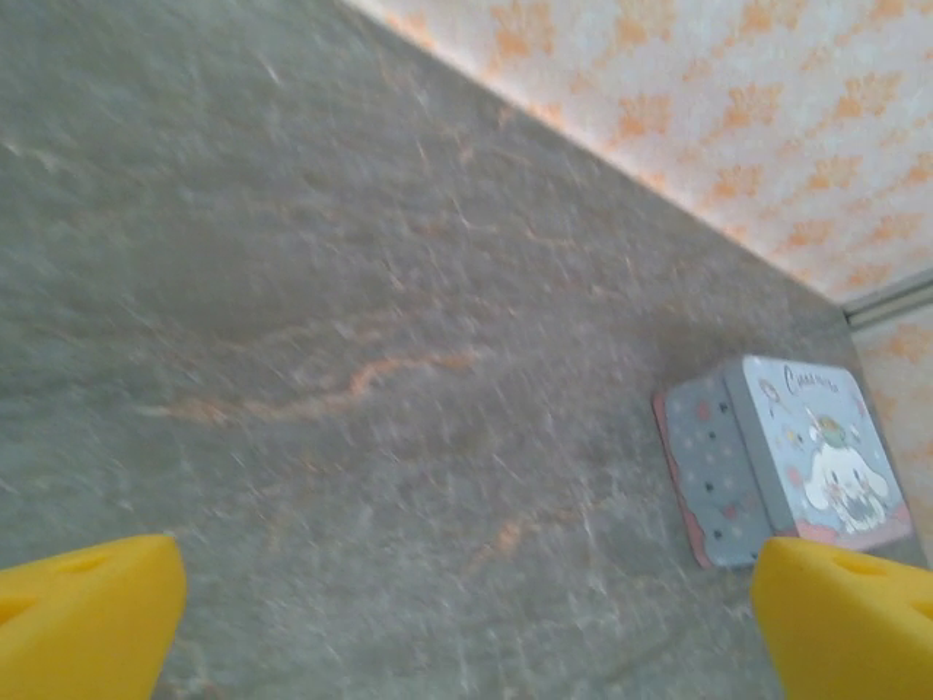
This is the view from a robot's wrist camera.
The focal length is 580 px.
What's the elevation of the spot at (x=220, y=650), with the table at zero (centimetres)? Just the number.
0.0
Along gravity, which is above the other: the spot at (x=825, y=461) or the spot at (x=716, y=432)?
spot at (x=825, y=461)
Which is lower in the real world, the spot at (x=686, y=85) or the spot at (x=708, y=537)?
spot at (x=708, y=537)
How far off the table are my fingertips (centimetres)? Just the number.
16.5
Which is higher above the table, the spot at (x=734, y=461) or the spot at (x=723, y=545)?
spot at (x=734, y=461)
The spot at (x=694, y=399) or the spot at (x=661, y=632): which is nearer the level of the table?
spot at (x=661, y=632)
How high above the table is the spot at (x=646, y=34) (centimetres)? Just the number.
9.0
